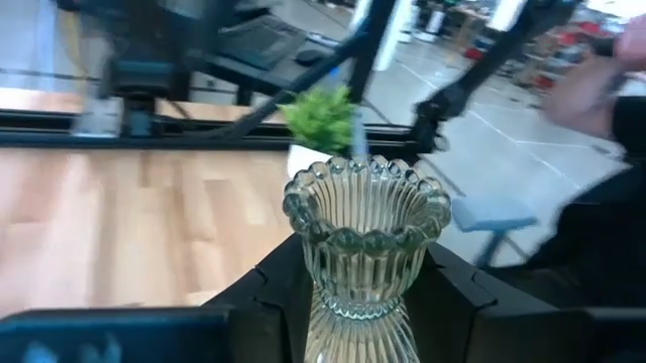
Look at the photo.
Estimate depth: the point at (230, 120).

roughly 63.0 centimeters

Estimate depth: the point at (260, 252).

roughly 41.6 centimeters

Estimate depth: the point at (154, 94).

roughly 48.4 centimeters

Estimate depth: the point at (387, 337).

roughly 9.9 centimeters

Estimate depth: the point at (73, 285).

roughly 31.7 centimeters

